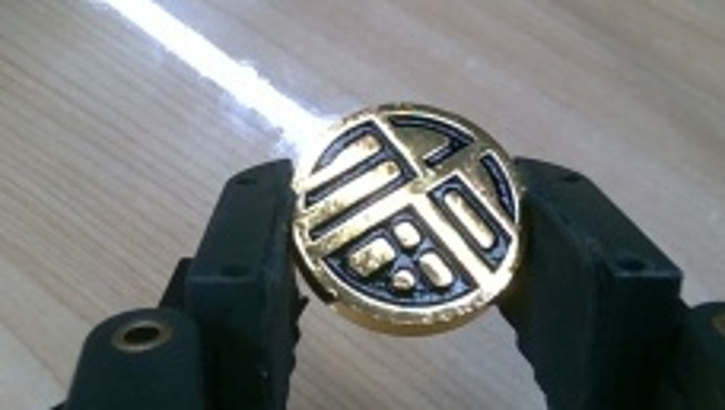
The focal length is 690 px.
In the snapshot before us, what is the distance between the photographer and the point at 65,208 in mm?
171

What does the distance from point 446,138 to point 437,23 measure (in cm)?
10.4

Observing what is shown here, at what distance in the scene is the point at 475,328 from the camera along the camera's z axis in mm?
163

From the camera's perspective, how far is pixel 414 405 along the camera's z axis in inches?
6.12

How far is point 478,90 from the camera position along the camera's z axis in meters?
0.187

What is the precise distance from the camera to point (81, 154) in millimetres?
176

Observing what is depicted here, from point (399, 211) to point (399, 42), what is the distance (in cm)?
10.9

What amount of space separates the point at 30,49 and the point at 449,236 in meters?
0.150

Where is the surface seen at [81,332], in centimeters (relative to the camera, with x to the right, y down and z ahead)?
(-6.5, 2.9, 15.9)

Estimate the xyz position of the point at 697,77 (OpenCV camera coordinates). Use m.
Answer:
(0.093, -0.035, 0.191)

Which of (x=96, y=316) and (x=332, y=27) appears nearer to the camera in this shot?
(x=96, y=316)

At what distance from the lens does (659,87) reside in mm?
190

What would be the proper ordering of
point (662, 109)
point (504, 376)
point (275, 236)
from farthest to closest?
point (662, 109), point (504, 376), point (275, 236)

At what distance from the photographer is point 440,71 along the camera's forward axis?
0.622 feet

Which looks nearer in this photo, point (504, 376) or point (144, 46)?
point (504, 376)

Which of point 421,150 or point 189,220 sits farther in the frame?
point 189,220

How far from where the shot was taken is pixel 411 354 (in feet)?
0.525

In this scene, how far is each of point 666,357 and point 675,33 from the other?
0.488 feet

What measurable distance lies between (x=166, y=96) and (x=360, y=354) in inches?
3.37

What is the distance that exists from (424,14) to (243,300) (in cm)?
14.3

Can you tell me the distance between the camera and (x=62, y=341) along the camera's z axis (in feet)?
0.518

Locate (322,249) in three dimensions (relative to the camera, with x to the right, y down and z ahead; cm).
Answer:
(-0.5, 0.6, 9.3)

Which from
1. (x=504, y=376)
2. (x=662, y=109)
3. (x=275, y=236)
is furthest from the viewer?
(x=662, y=109)
